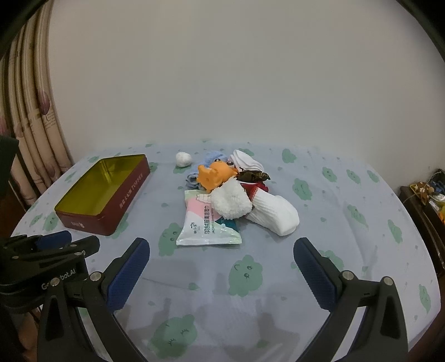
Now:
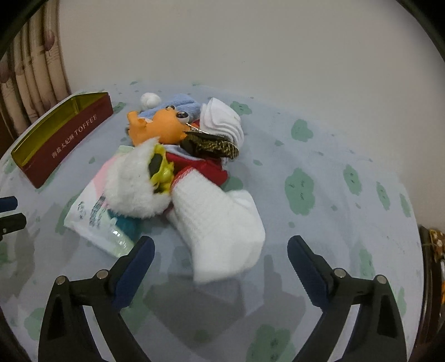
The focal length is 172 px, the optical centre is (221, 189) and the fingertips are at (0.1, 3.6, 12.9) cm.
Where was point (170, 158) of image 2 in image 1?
[242, 186]
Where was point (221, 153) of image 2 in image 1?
[264, 178]
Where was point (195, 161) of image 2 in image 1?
[254, 184]
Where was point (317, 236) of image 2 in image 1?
[320, 207]
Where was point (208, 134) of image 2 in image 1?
[252, 170]
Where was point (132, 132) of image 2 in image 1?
[203, 178]
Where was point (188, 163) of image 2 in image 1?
[252, 185]
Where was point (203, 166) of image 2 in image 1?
[259, 185]
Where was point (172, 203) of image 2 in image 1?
[253, 206]
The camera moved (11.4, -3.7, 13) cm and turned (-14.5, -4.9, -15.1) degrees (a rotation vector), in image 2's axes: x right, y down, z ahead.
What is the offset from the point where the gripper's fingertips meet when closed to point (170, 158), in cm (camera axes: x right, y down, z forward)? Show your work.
Match in image 1: (242, 186)
Lens distortion: small
Corrected for the turn = (242, 186) rotated by (14.5, 4.9, 15.1) degrees = (264, 149)
Shift in x = 264 - 170 = 94 px
Pixels from centre = 264 - 221 = 43 px
Depth = (focal length × move right - pixels from centre × move ahead) / shift = (172 × 11.4 - 43 × 13) / 94 = (1960.8 - 559) / 94 = 1401.8 / 94 = 14.9 cm
Right of the camera ≈ -4.6 cm
Down from the camera ≈ -2.8 cm
Offset = (right, down, depth) - fingertips = (-4.6, -2.8, 14.9) - (0.1, 3.6, 12.9) = (-4.7, -6.4, 2.0) cm
If I closed now, would that point be between the fingertips? no
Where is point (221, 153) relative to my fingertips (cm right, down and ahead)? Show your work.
Match in image 1: (264, 178)
Lens distortion: small
Corrected for the turn = (264, 178) rotated by (14.5, 4.9, 15.1) degrees = (290, 147)
Shift in x = 290 - 221 = 69 px
Pixels from centre = 290 - 221 = 69 px
Depth = (focal length × move right - pixels from centre × move ahead) / shift = (172 × 11.4 - 69 × 13) / 69 = (1960.8 - 897) / 69 = 1063.8 / 69 = 15.4 cm
Right of the camera = (x - centre x) × depth / focal length = (221 - 221) × 15.4 / 172 = 0.0 cm
Down from the camera = (y - centre y) × depth / focal length = (153 - 189) × 15.4 / 172 = -3.2 cm
Offset = (right, down, depth) - fingertips = (0.0, -3.2, 15.4) - (0.1, 3.6, 12.9) = (-0.1, -6.8, 2.5) cm
If I closed now, would that point be between the fingertips? no
